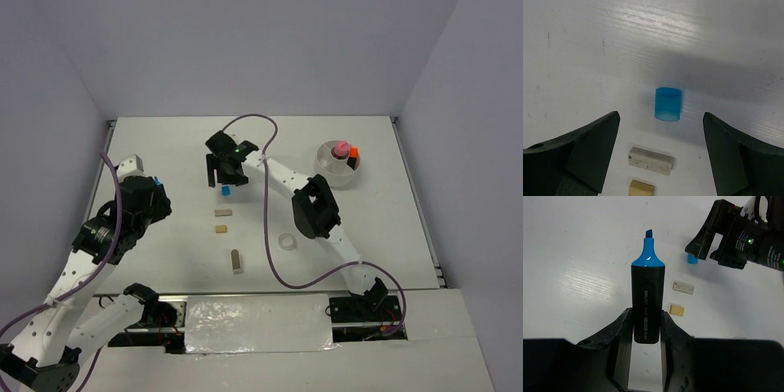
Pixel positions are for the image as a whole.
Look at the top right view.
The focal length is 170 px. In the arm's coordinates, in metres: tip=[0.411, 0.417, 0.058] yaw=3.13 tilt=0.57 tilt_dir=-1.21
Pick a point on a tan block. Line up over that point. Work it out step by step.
Tan block: pixel (641, 191)
Spot straight below the gripper: (666, 105)
Offset right in the picture ≈ -0.035 m
Offset up in the picture ≈ -0.130 m
Picture right, in the arm's axes = (cos(yaw), sin(yaw)) = (cos(3.13), sin(3.13)) = (-1.000, 0.012)
Picture up, in the arm's axes = (-sin(yaw), cos(yaw)) = (-0.012, -1.000)
Move = offset right * picture right + offset up * picture up = -0.035 * (-1.000, 0.012) + (-0.130) * (-0.012, -1.000) = (0.037, 0.130) m
Target = tip + move = (0.411, 0.417) + (0.037, 0.130) = (0.448, 0.547) m
Distance to move = sqrt(0.037^2 + 0.130^2) = 0.135 m
Lined up already (within 0.02 m)? 0.135 >= 0.02, so no
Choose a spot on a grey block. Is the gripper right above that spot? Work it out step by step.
Grey block: pixel (651, 160)
Spot straight below the gripper: (666, 105)
Offset right in the picture ≈ -0.021 m
Offset up in the picture ≈ -0.076 m
Picture right, in the arm's axes = (cos(yaw), sin(yaw)) = (cos(3.13), sin(3.13)) = (-1.000, 0.012)
Picture up, in the arm's axes = (-sin(yaw), cos(yaw)) = (-0.012, -1.000)
Move = offset right * picture right + offset up * picture up = -0.021 * (-1.000, 0.012) + (-0.076) * (-0.012, -1.000) = (0.022, 0.076) m
Target = tip + move = (0.411, 0.417) + (0.022, 0.076) = (0.433, 0.493) m
Distance to move = sqrt(0.022^2 + 0.076^2) = 0.079 m
Lined up (within 0.02 m)? 0.079 >= 0.02, so no
